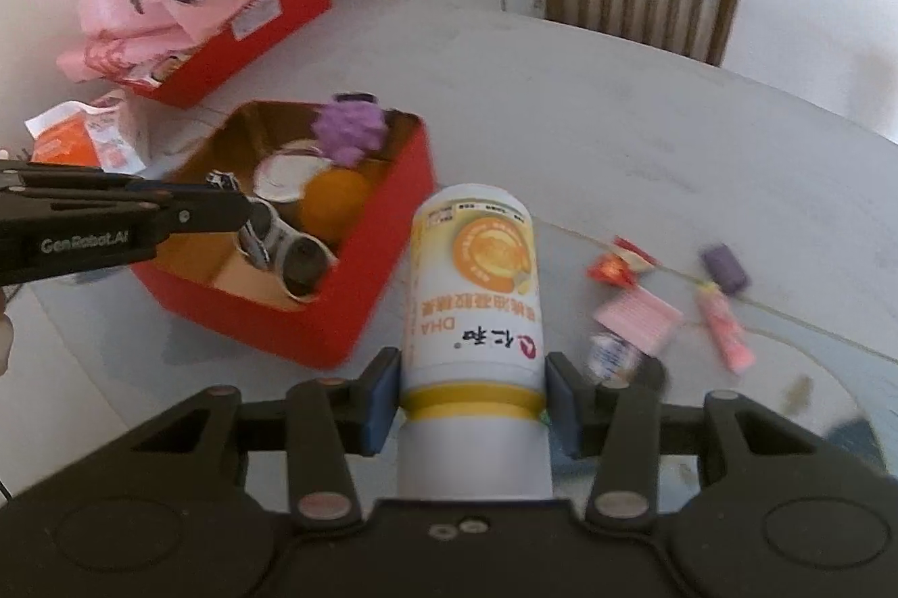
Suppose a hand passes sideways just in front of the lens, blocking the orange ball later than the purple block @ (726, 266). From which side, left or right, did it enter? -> right
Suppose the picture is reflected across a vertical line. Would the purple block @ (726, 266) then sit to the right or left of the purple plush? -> left
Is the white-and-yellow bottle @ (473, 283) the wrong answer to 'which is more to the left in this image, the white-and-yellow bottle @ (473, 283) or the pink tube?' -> no
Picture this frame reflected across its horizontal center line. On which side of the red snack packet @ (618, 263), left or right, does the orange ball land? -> left
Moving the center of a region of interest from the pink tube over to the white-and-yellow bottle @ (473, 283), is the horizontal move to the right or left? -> left
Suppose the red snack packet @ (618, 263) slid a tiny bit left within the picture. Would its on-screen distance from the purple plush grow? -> no
